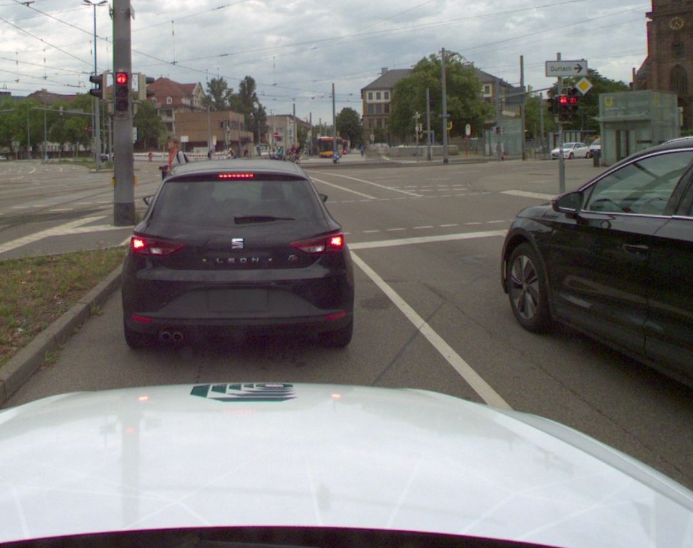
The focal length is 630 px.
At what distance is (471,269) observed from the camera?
8336 millimetres

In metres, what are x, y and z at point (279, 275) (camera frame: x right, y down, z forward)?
(-0.49, 0.01, 4.32)

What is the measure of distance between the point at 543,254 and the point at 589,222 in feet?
1.86

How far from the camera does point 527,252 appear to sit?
564 cm

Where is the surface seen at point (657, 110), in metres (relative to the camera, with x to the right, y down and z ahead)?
(16.78, -9.17, 37.35)

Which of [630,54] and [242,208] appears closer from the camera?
[242,208]

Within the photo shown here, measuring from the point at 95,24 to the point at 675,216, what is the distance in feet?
174

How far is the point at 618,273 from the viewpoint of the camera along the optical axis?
4.48 metres

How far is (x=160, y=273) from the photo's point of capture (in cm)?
419

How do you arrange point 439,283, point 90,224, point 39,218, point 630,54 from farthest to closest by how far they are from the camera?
point 630,54
point 39,218
point 90,224
point 439,283

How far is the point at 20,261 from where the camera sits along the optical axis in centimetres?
779

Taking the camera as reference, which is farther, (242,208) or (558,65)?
(558,65)

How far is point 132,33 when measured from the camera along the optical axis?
39.0 ft

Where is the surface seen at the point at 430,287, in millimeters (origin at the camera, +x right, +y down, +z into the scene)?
(835, 112, 7309)

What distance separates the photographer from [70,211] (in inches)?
652

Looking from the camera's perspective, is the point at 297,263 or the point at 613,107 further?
the point at 613,107

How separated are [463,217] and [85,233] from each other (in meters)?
8.38

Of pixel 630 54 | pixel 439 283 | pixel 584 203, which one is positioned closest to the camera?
pixel 584 203

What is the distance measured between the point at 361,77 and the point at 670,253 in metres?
33.4

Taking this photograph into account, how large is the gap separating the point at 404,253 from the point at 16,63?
2827 centimetres

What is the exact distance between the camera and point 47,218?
49.3ft

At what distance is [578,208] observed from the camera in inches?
197

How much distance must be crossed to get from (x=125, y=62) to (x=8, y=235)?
13.7 ft
